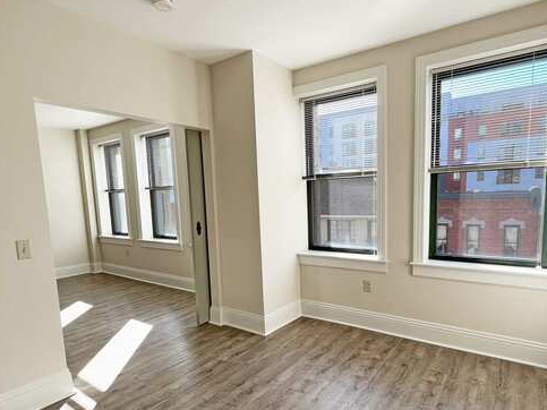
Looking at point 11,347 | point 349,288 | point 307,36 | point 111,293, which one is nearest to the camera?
point 11,347

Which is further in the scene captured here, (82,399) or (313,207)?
(313,207)

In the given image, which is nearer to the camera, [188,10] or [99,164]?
[188,10]

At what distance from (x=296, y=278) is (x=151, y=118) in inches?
86.2

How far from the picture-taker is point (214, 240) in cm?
346

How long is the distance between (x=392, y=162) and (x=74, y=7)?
9.01 feet

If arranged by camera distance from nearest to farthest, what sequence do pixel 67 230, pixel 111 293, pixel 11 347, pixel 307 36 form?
pixel 11 347, pixel 307 36, pixel 111 293, pixel 67 230

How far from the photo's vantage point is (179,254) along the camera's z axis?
484cm

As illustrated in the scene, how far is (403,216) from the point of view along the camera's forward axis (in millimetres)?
2921

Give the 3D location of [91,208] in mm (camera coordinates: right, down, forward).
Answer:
(-3423, 79, 6158)

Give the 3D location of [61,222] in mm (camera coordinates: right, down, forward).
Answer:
(-3829, 323, 5941)

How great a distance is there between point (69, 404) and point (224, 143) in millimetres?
2437

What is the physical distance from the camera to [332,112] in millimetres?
3421

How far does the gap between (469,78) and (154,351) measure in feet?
11.9

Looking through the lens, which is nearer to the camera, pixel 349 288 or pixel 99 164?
pixel 349 288

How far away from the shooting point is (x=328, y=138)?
3.47 m

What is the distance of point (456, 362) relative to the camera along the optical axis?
2.47m

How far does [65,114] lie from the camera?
4914 millimetres

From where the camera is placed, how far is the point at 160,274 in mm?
5123

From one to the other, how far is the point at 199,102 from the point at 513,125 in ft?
9.07

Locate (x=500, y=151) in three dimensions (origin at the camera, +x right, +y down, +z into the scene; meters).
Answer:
(1.83, -0.43, 2.52)

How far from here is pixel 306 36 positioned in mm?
2752

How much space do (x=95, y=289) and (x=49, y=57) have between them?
3843 millimetres
